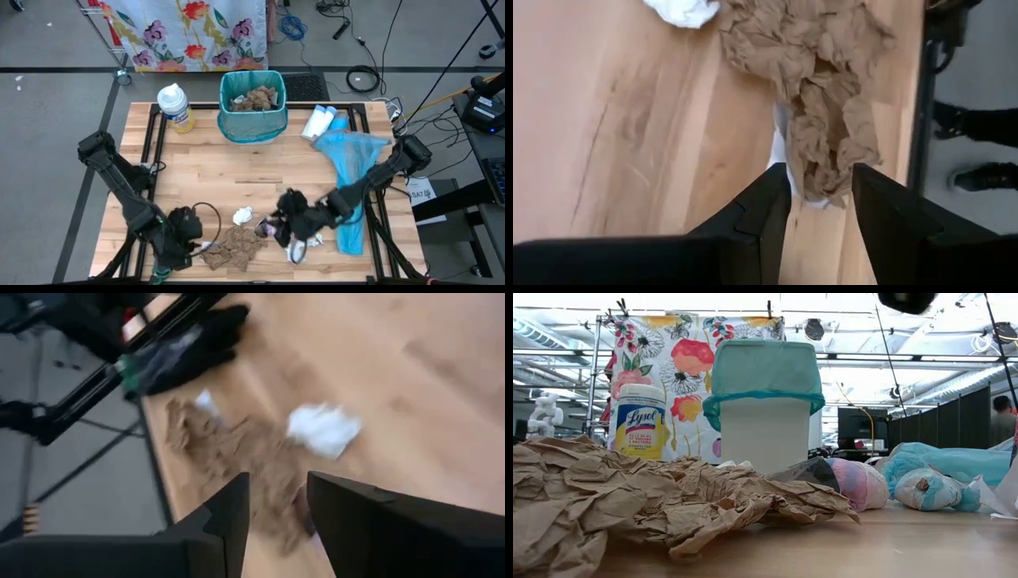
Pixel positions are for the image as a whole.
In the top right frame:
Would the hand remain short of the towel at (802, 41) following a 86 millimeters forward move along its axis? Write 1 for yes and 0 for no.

1

